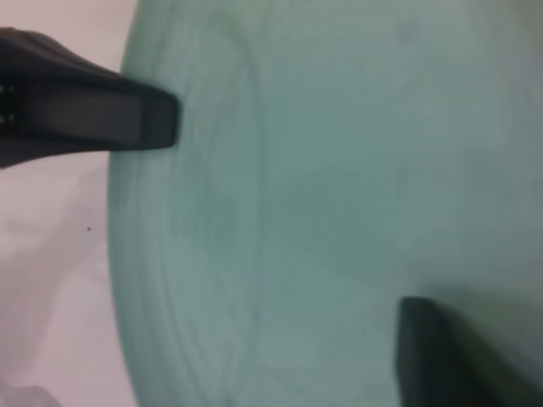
Query: The surface at (417, 303) — depth in centimetres? Answer in a sentence.
Result: It's 11.9 centimeters away.
Query: how far the surface at (433, 308) from the surface at (424, 383)
(Unit: centimetres) Tell me briefly.
Result: Straight line: 3.1 centimeters.
Query: How much distance lies between the surface at (53, 328) and the surface at (57, 175), point to point in centimetres? Tell me briefly.
Result: roughly 13.5 centimeters
Query: Is the surface at (57, 175) in excess of 84 centimeters from the lens?
Result: No.
Query: Which is the closer of the two, the surface at (424, 383) or the surface at (53, 328)? Answer in a sentence.
Result: I'd say the surface at (424, 383).
